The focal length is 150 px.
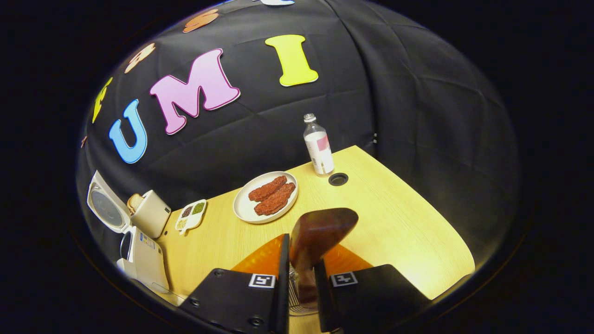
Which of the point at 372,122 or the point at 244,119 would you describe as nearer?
the point at 244,119

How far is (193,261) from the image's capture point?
0.827ft

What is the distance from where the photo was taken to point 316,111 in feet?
1.87

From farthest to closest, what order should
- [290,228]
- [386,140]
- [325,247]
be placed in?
[386,140]
[290,228]
[325,247]

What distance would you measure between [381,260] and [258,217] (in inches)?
11.80

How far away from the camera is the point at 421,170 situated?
1.755 feet

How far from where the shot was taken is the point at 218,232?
0.34 m

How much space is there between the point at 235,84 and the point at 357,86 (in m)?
0.54

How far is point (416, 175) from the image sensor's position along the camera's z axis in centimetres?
57.6

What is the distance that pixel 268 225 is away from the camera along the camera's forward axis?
0.33m

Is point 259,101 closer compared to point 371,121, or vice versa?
point 259,101

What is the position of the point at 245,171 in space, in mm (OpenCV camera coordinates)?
(-225, 4, 611)

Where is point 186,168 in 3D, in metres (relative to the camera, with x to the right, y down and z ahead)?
(-0.487, -0.012, 0.514)

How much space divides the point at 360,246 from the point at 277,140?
1.669ft

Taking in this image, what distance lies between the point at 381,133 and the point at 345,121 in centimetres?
23.1

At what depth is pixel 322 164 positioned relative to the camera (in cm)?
40.2

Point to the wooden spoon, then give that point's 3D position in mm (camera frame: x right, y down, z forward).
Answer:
[320, 232], at (11, 34, 66)

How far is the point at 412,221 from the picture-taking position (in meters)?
0.21
